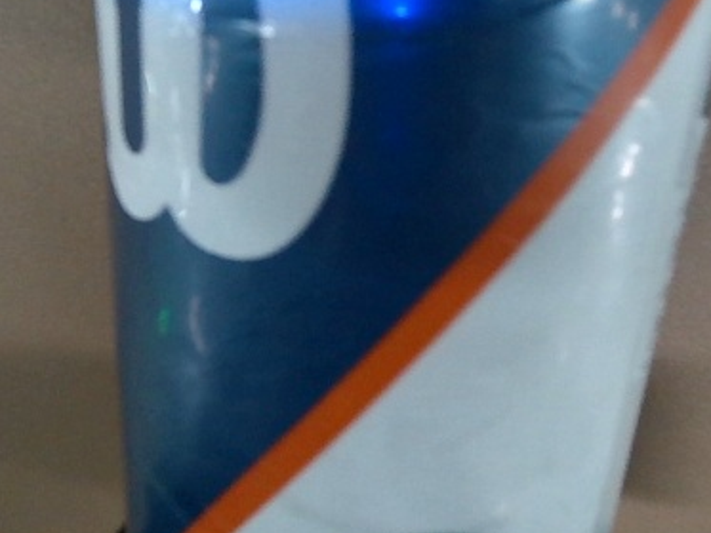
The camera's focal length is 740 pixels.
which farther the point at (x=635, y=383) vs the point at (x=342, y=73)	the point at (x=635, y=383)
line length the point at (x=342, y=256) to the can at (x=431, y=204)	1 cm
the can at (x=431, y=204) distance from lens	8 cm
